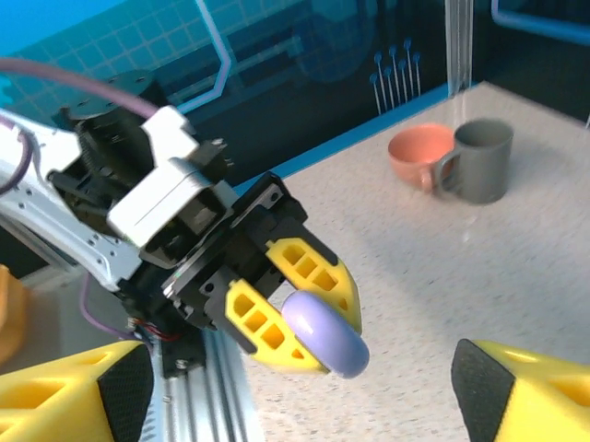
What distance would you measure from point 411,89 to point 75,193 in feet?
2.622

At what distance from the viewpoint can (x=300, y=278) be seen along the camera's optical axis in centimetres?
19.1

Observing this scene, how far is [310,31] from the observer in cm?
71.7

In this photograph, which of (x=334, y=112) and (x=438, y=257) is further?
(x=334, y=112)

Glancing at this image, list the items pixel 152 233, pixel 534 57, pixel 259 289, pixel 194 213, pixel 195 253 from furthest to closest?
pixel 534 57 → pixel 259 289 → pixel 195 253 → pixel 194 213 → pixel 152 233

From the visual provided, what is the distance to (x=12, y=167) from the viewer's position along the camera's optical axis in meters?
0.318

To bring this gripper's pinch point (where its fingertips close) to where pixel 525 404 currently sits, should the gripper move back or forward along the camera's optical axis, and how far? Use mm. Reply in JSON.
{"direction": "back", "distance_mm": 28}

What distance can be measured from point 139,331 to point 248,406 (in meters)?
0.239

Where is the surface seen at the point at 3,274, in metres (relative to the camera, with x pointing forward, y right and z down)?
(0.740, -0.608, 0.104)

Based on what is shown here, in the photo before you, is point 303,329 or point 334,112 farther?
point 334,112

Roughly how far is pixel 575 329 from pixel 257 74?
66.9cm

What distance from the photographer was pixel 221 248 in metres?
0.204

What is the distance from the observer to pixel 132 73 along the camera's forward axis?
231mm

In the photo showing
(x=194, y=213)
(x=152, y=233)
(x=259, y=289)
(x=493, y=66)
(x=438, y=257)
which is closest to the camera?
(x=152, y=233)

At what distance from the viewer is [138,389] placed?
87 millimetres

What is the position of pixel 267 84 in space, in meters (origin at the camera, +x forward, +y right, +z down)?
(0.752, -0.060, -0.294)

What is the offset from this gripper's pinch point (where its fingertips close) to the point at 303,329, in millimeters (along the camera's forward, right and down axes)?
(71, 2, 13)

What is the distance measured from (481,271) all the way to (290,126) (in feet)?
1.676

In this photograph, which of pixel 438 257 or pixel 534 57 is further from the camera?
pixel 534 57

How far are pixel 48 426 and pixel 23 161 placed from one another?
31.0 cm

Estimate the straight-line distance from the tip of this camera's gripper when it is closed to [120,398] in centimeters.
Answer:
4.3

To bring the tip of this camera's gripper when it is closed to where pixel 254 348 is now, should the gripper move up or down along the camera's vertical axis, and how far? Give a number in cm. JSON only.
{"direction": "down", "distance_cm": 2.7}

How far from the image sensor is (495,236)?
539 millimetres

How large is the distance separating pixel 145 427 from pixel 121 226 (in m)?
0.471

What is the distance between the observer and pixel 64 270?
80.0cm

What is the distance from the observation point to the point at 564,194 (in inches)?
21.71

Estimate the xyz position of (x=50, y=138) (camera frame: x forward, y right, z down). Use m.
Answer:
(0.314, -0.216, -0.076)
